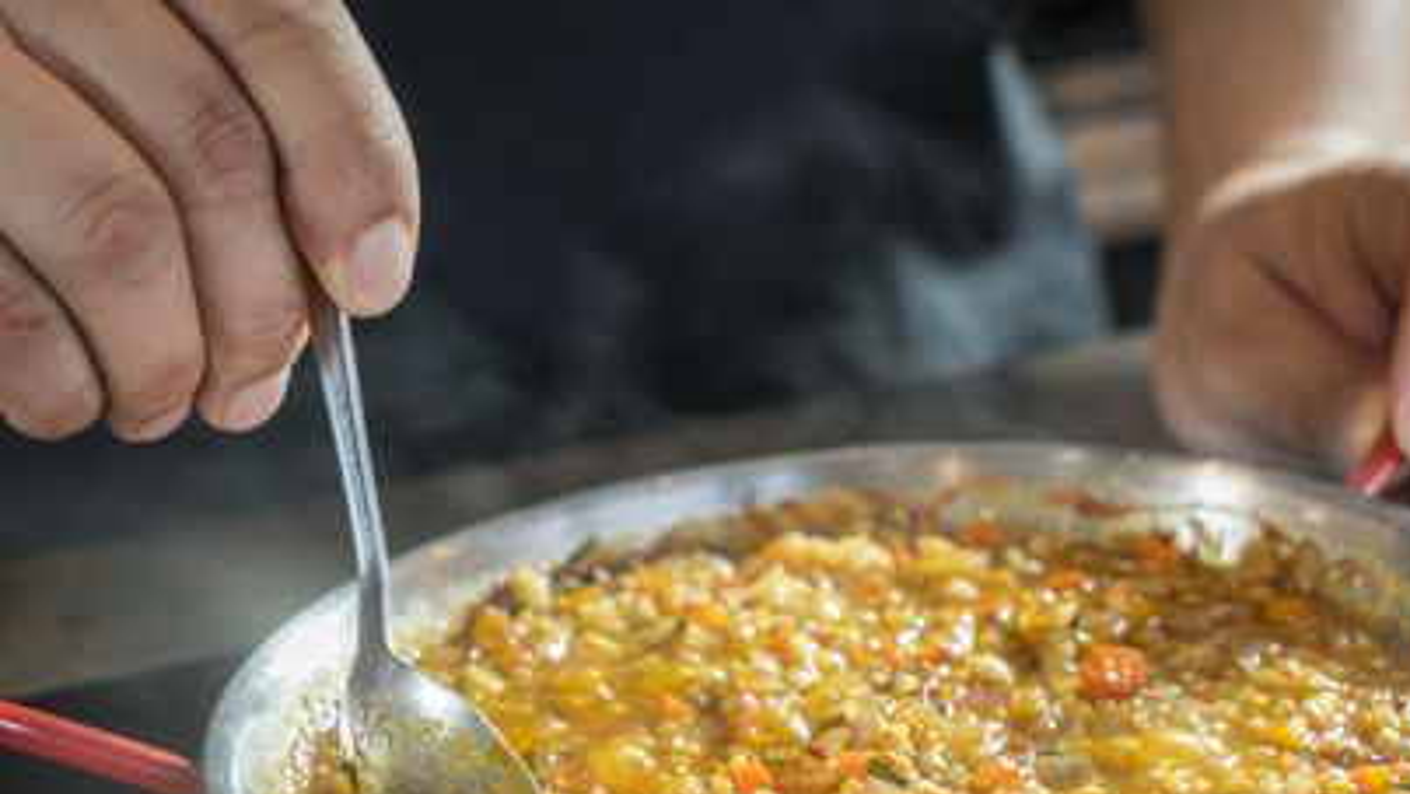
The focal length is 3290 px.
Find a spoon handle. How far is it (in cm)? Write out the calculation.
Position in the image: (355, 470)
Edges: (320, 292), (379, 659)
Apparent span = √((379 − 320)² + (659 − 292)²) = 372 px
Actual span ≈ 6.9 cm
Depth = focal length × actual span / apparent span = 3290 × 6.9 / 372 = 61.0 cm
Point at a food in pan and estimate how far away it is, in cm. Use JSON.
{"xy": [939, 767], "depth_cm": 64.2}
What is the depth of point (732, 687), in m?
0.682
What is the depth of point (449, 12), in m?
0.919
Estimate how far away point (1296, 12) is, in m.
0.951
